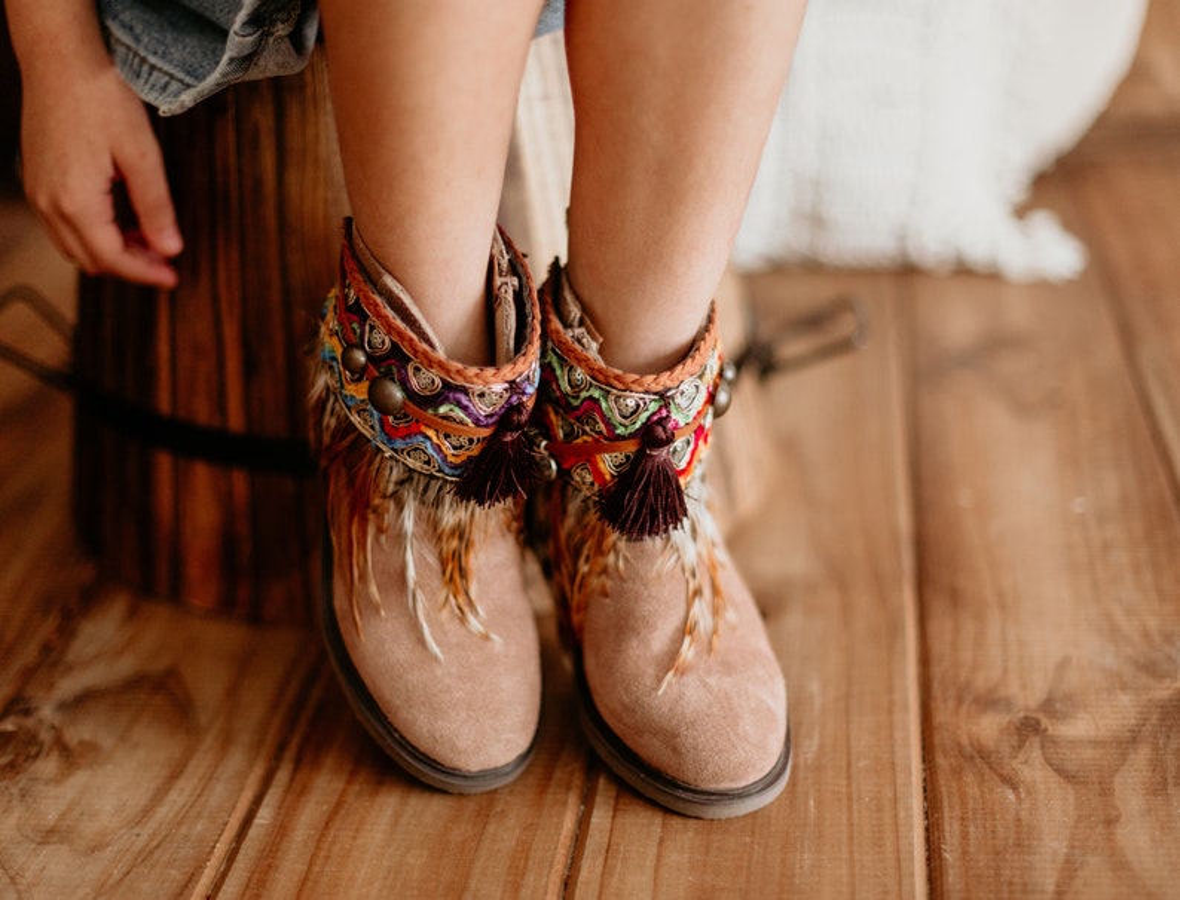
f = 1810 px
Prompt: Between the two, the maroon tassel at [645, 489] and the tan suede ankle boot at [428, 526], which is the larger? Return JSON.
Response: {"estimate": "tan suede ankle boot"}

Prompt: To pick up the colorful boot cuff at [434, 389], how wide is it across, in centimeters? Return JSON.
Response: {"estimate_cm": 8.8}

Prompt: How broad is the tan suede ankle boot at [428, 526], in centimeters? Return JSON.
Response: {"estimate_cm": 7.3}

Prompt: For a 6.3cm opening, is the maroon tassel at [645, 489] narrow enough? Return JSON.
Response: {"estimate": true}

